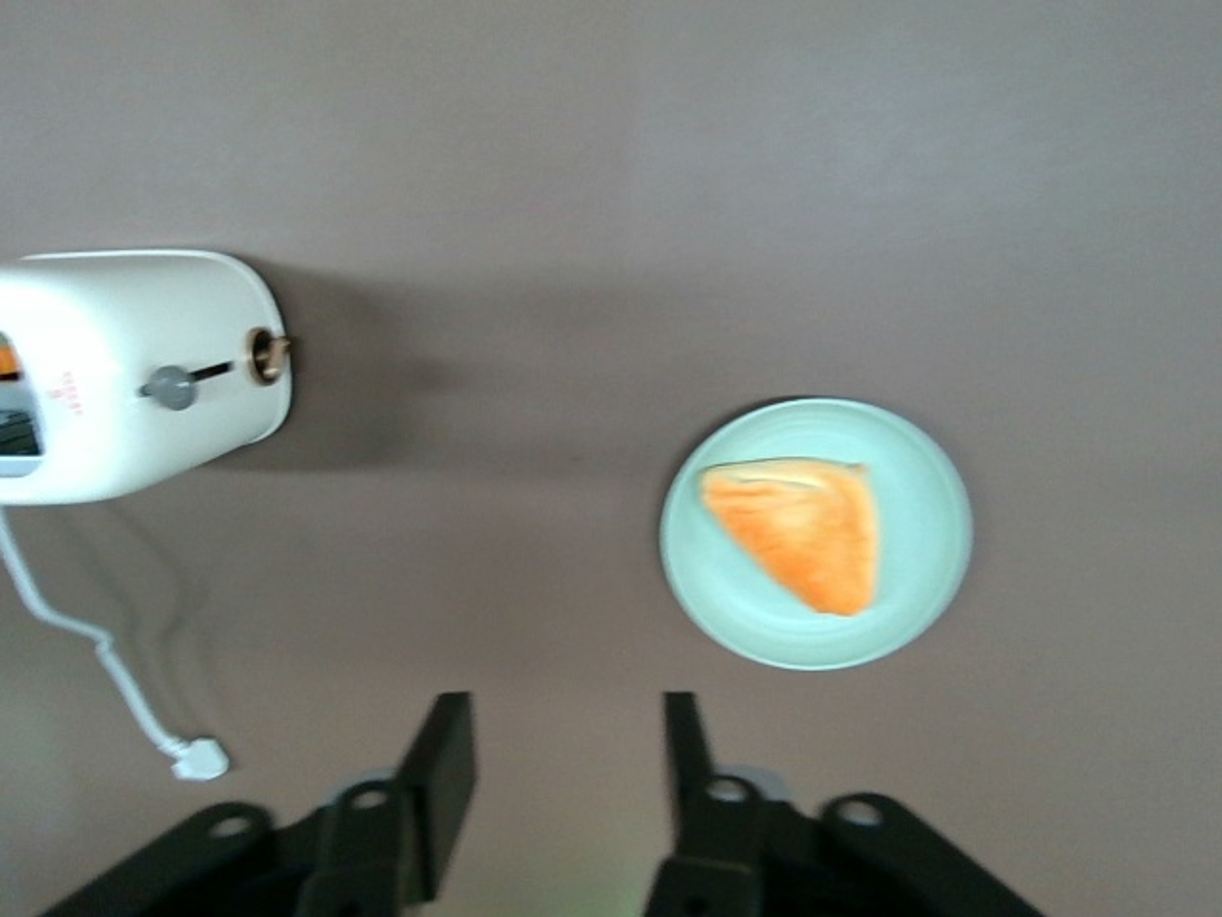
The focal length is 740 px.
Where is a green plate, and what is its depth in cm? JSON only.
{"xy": [917, 591], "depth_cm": 51.1}
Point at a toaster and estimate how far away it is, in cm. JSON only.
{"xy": [134, 373], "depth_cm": 38.4}
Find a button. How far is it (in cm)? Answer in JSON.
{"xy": [170, 390], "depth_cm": 38.8}
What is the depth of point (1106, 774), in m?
0.551
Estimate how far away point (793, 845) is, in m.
0.102
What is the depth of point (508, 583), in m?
0.565
